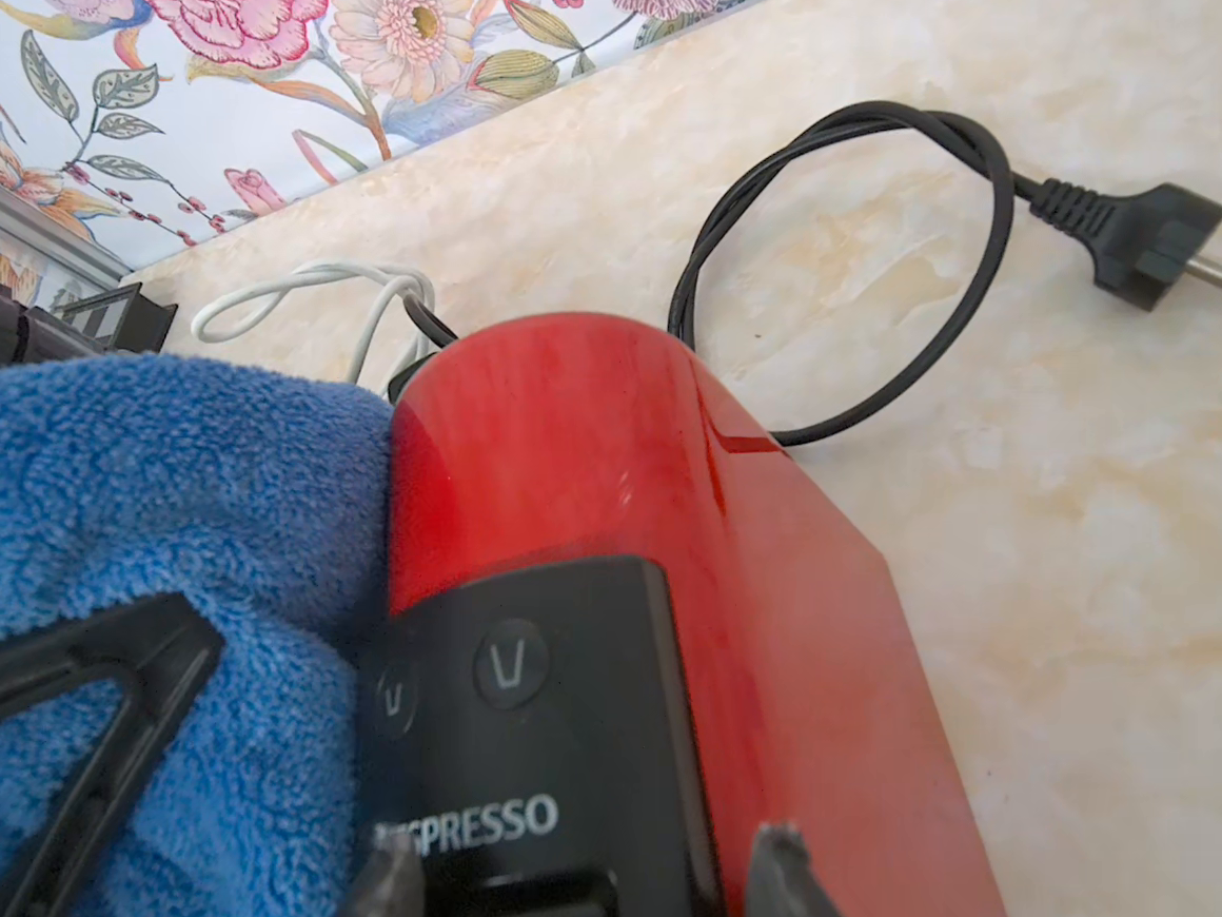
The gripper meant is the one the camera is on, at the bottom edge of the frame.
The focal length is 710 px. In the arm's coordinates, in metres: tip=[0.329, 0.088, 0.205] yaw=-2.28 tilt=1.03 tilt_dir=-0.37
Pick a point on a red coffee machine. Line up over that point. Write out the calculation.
Red coffee machine: pixel (579, 443)
Where the gripper would land: (588, 882)
Gap right in the image: about -0.004 m
Gap up in the image: about 0.066 m
Image right, in the arm's axes = (cos(yaw), sin(yaw)) = (cos(-2.28), sin(-2.28)) = (-0.651, -0.759)
Image up, in the arm's axes = (-sin(yaw), cos(yaw)) = (0.759, -0.651)
Move = gap right * image right + gap up * image up = -0.004 * (-0.651, -0.759) + 0.066 * (0.759, -0.651) = (0.053, -0.040) m
Goal = tip + move = (0.329, 0.088) + (0.053, -0.040) = (0.382, 0.048) m
Distance to move = sqrt(0.053^2 + (-0.040)^2) = 0.066 m
Lined up to begin with (within 0.02 m)? 0.066 >= 0.02, so no
